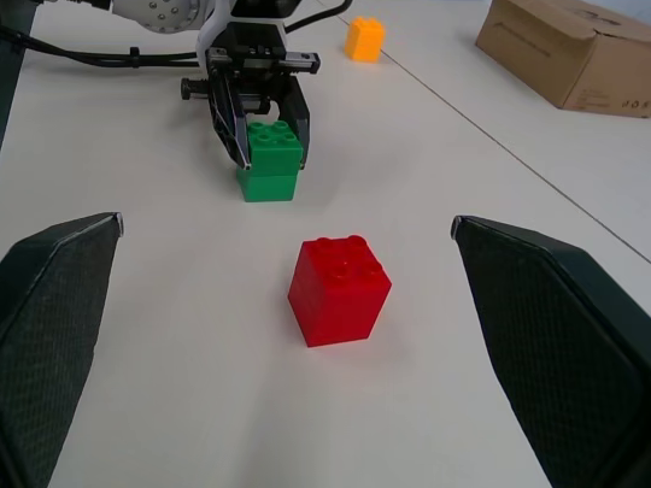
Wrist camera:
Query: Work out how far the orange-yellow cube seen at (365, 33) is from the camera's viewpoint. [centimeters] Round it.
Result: 51cm.
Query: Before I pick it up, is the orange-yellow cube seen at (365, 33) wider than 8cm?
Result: No.
